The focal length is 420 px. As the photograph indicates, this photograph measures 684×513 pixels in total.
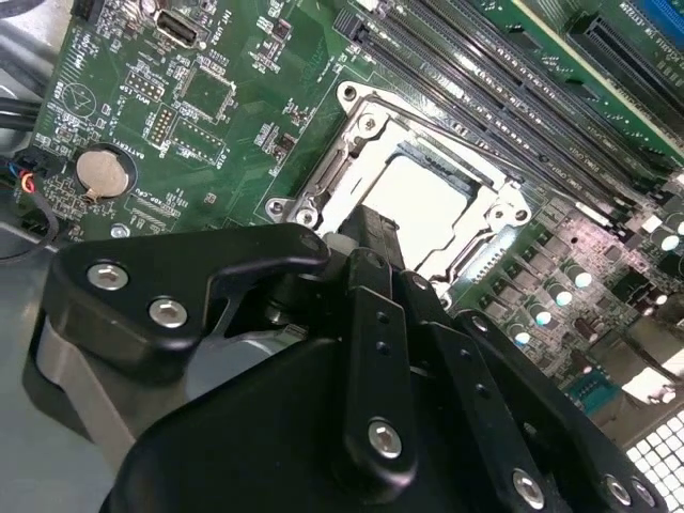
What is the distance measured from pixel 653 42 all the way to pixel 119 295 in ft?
0.67

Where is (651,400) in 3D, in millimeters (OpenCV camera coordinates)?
(157, 74, 211)

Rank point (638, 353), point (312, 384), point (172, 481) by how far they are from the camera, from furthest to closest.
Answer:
point (638, 353) → point (312, 384) → point (172, 481)

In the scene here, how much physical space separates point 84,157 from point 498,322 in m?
0.21

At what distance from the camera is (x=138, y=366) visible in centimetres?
6.6

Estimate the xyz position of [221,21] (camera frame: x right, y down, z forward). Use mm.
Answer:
(-43, -84, 152)

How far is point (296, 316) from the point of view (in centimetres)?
11.1

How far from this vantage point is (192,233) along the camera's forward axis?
0.09 m

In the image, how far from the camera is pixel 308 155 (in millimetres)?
177

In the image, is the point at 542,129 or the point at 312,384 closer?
the point at 312,384

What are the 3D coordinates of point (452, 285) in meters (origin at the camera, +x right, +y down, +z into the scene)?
(0.055, 0.016, 0.209)

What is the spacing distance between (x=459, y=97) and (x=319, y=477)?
0.15 m

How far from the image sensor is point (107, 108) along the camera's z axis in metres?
0.16

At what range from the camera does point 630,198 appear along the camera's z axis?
7.31 inches

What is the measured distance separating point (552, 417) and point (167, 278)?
8.5 cm

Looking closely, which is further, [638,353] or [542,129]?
[638,353]

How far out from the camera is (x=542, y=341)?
22.9 cm

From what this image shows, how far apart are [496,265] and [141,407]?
0.583 ft

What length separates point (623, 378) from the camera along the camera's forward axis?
0.21 metres

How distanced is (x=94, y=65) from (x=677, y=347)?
0.928 feet

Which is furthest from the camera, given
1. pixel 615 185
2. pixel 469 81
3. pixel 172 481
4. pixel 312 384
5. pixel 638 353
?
pixel 638 353

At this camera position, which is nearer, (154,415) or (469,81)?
(154,415)

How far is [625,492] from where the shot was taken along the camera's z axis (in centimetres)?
7.7
